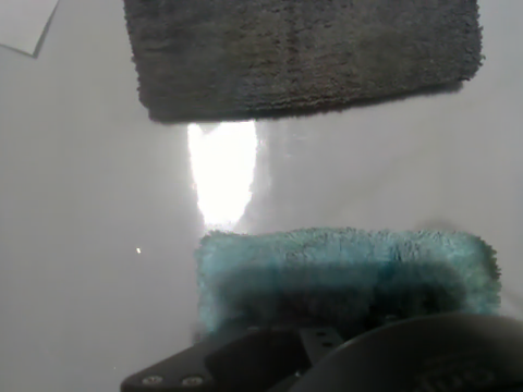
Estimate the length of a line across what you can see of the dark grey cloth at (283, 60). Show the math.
True span: about 18.6 cm
Edge pixels: (134, 60), (479, 60)
Apparent span = 479 - 134 = 345 px
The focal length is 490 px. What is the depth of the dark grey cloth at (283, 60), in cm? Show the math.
Distance from the camera = focal length * true span / apparent span = 490 * 18.6 / 345 = 26.4 cm
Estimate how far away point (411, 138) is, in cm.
30.0
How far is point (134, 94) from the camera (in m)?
0.299
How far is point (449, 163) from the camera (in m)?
0.300
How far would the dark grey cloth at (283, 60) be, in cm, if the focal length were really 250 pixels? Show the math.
Distance from the camera = focal length * true span / apparent span = 250 * 18.6 / 345 = 13.5 cm
